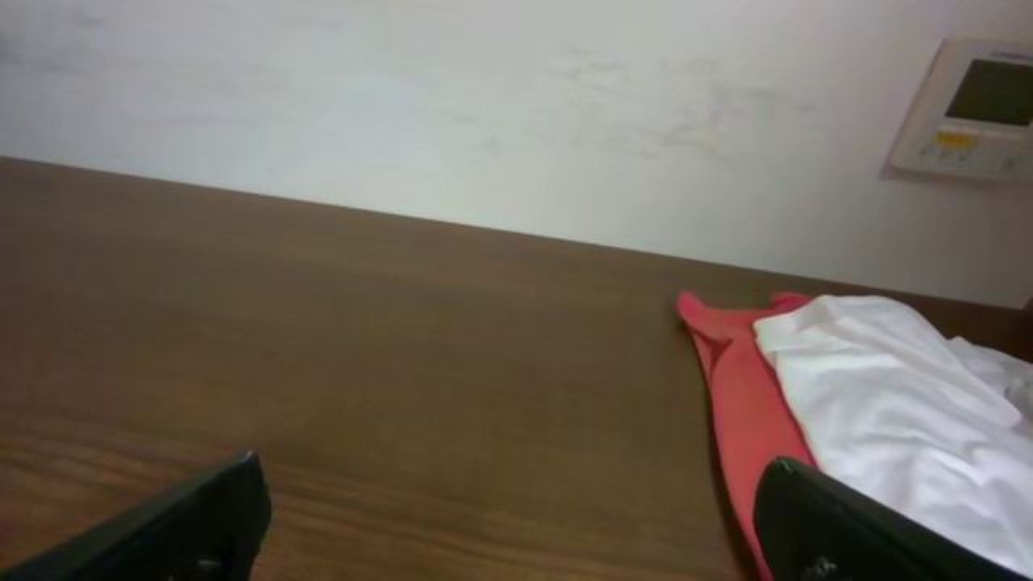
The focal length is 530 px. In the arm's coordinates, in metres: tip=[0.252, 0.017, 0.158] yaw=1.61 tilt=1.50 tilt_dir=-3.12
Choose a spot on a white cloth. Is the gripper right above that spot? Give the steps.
White cloth: pixel (906, 397)
Going straight down, the gripper lands: below the image
Gap right in the image: about 0.311 m
Gap up in the image: about 0.234 m
Image right, in the arm's axes = (cos(yaw), sin(yaw)) = (cos(1.61), sin(1.61)) = (-0.039, 0.999)
Image up, in the arm's axes = (-sin(yaw), cos(yaw)) = (-0.999, -0.039)
Move = gap right * image right + gap up * image up = 0.311 * (-0.039, 0.999) + 0.234 * (-0.999, -0.039) = (-0.246, 0.302) m
Target = tip + move = (0.252, 0.017) + (-0.246, 0.302) = (0.006, 0.319) m
Distance to move = sqrt((-0.246)^2 + 0.302^2) = 0.390 m
Lined up (within 0.02 m)? 0.390 >= 0.02, so no
